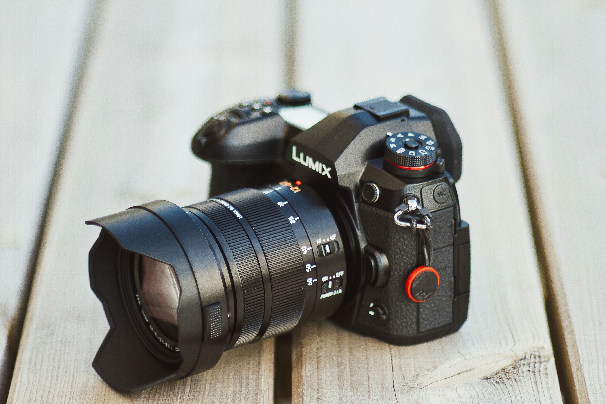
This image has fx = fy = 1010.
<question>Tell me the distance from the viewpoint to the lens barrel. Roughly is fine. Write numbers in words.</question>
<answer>Forty-two centimetres</answer>
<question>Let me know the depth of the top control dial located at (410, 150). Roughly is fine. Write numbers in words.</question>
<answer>Forty-four centimetres</answer>
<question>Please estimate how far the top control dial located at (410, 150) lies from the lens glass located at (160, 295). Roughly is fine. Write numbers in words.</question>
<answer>Thirteen centimetres</answer>
